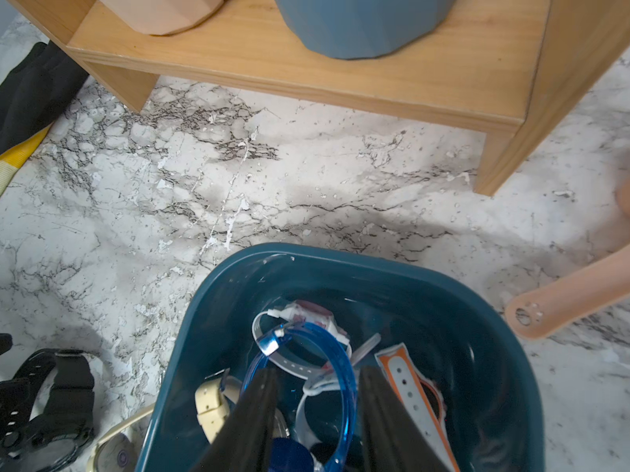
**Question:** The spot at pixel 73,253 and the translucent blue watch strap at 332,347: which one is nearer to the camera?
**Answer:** the translucent blue watch strap at 332,347

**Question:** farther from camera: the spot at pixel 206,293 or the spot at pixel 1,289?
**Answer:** the spot at pixel 1,289

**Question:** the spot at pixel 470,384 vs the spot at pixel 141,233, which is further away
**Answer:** the spot at pixel 141,233

